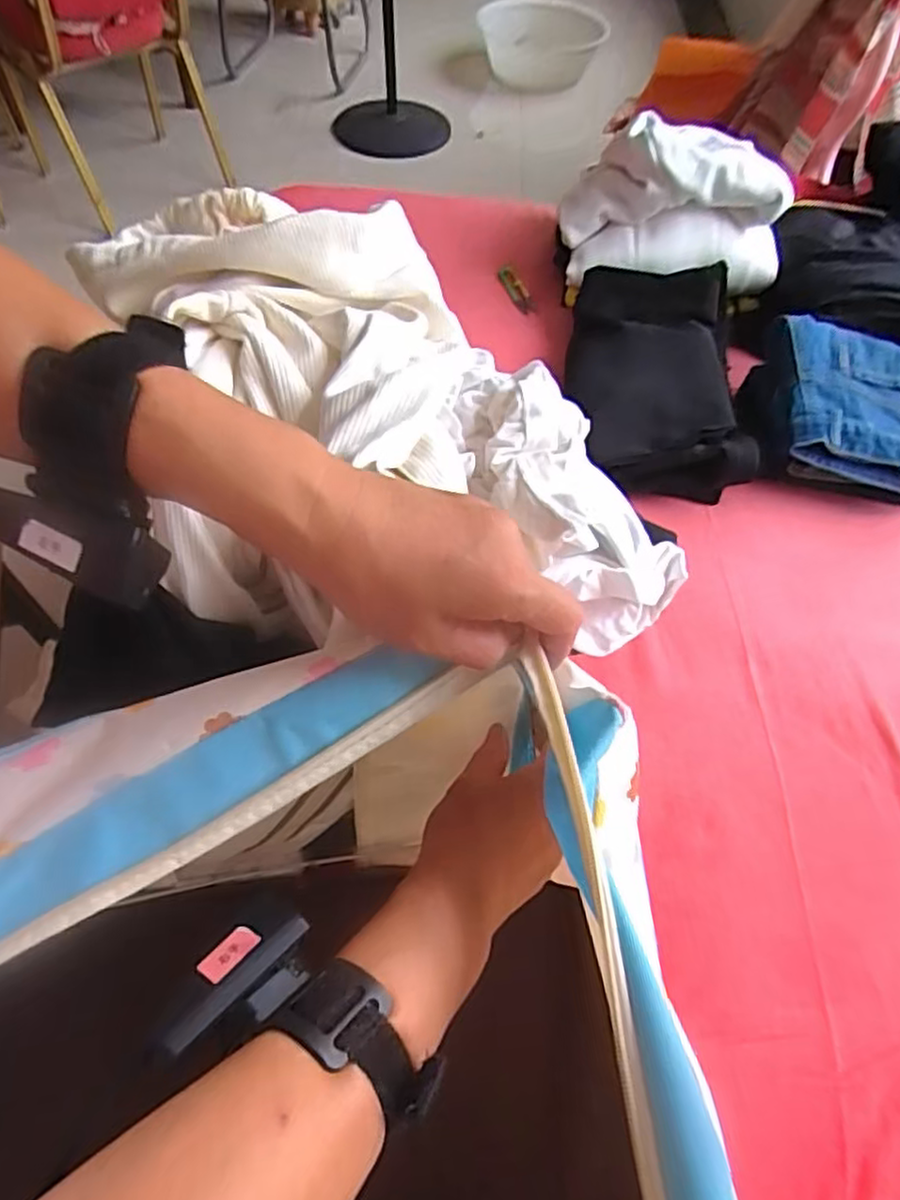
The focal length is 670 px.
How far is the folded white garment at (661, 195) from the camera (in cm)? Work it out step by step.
Edge pixels: (560, 204), (793, 202)
True size ≈ 30.3 cm
Size in pixels = √((793 - 560)² + (204 - 202)²) = 233 px
Depth = focal length · true size / size in pixels = 670 · 30.3 / 233 = 87.1 cm
